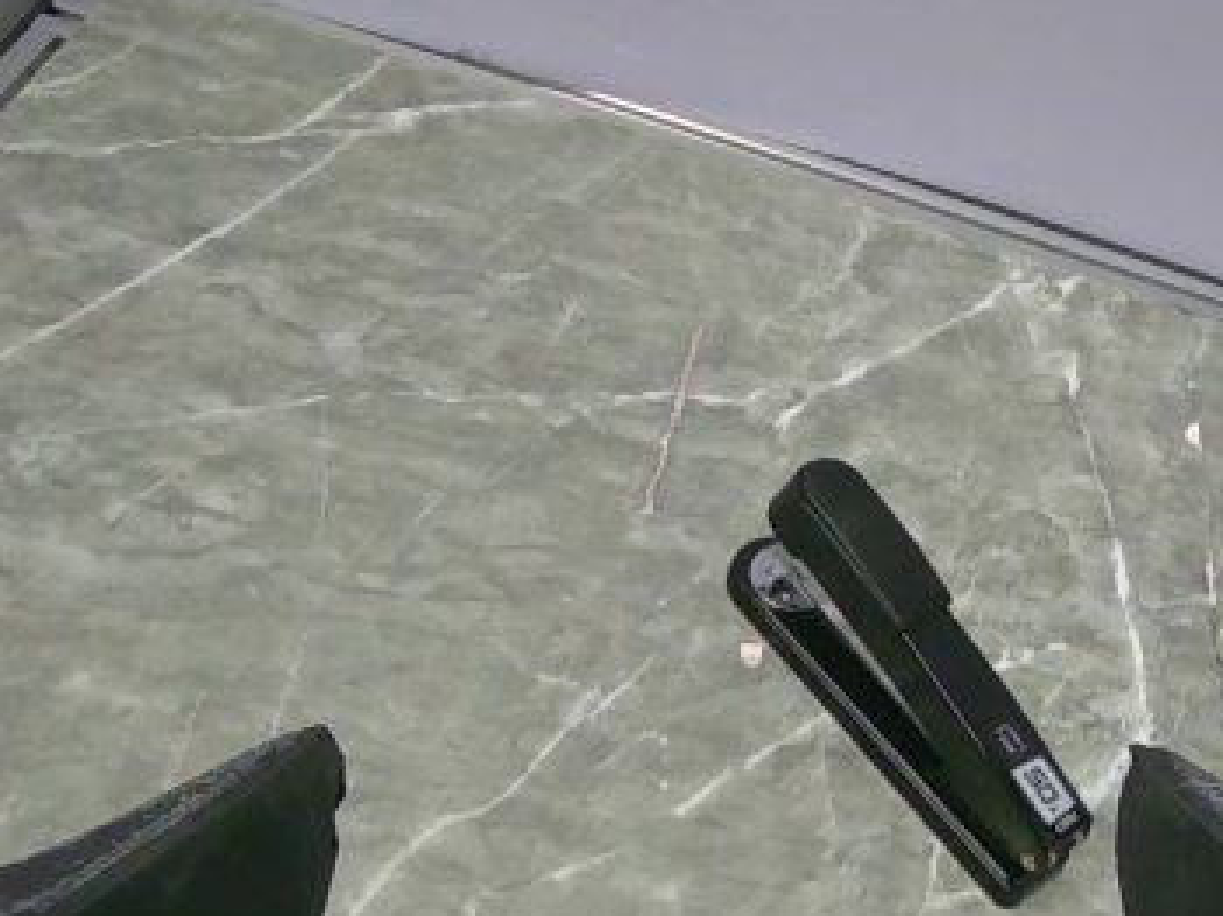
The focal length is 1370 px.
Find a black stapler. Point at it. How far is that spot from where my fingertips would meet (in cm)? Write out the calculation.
Where the fingertips would meet: pixel (723, 773), depth ≈ 14.9 cm
Black stapler: pixel (840, 592), depth ≈ 43.9 cm
Ahead = object depth − fingertip depth = 43.9 − 14.9 = 29.0 cm
Right of the fingertips ≈ 2.6 cm
Down from the fingertips ≈ -2.3 cm
Total distance = √(ahead² + right² + down²) = √(29.0² + 2.6² + (-2.3)²) = 29.2 cm
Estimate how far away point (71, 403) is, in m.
0.451
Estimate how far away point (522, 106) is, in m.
0.611
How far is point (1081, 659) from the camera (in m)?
0.504
